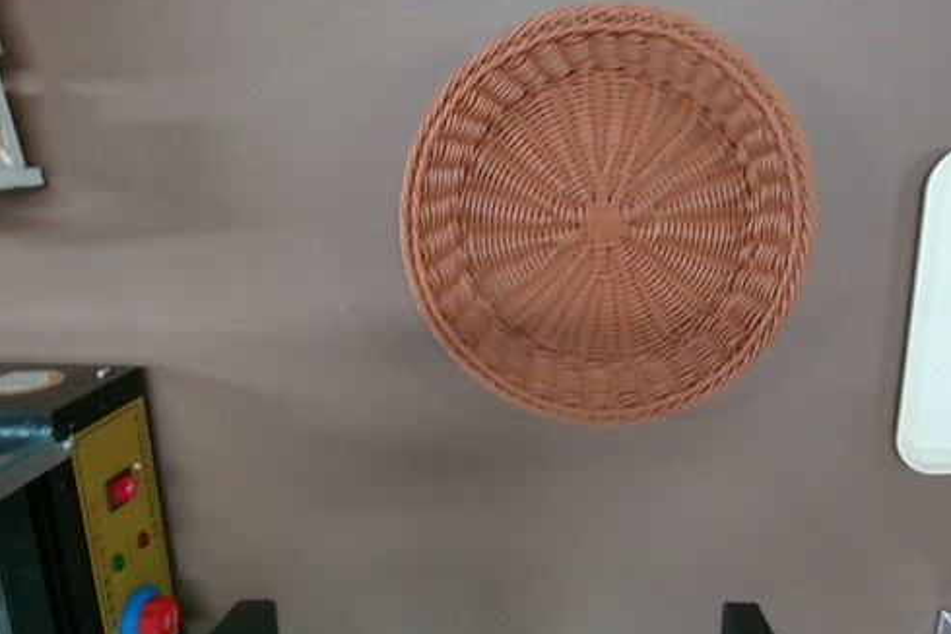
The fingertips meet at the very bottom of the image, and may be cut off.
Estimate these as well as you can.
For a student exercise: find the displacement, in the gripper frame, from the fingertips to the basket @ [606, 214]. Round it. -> 5 centimeters right / 10 centimeters up / 43 centimeters forward
